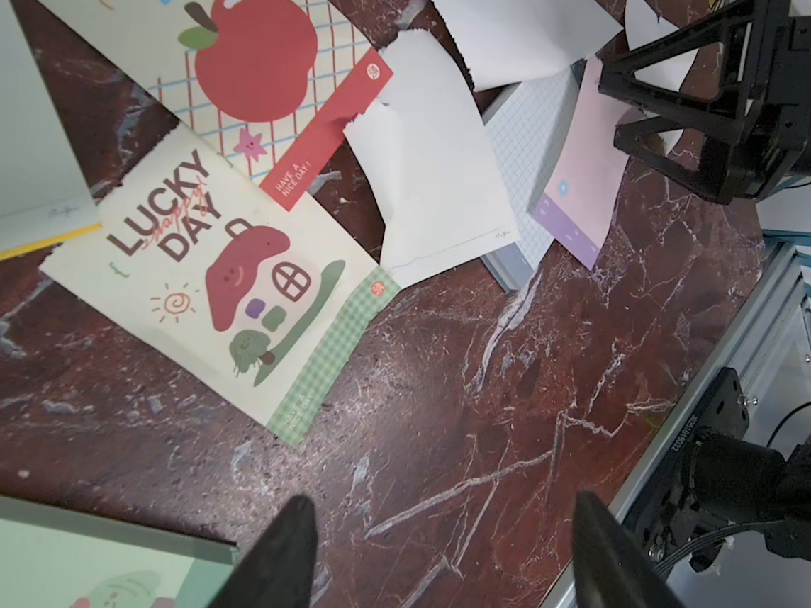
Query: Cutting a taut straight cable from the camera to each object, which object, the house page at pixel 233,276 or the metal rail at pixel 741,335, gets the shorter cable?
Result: The house page.
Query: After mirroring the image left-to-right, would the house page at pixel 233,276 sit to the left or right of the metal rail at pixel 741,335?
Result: Right.
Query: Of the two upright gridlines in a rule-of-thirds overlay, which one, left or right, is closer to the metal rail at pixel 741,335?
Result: Right.
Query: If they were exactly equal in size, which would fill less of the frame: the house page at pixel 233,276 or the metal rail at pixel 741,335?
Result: The metal rail.
